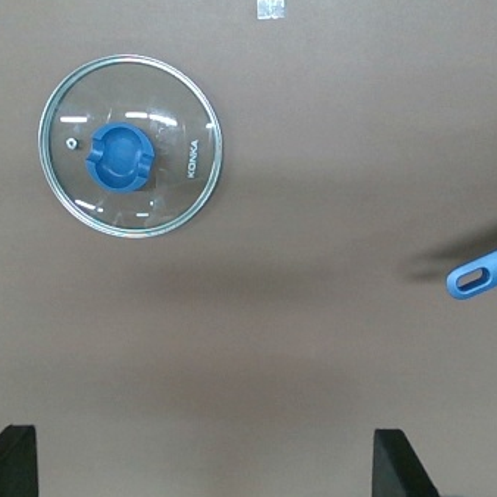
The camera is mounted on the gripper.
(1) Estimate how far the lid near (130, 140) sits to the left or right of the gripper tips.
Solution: left: 8.8 centimeters
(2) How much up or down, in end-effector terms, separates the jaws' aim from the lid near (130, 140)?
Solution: up: 10.5 centimeters
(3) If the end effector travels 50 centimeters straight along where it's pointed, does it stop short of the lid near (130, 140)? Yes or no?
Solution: no
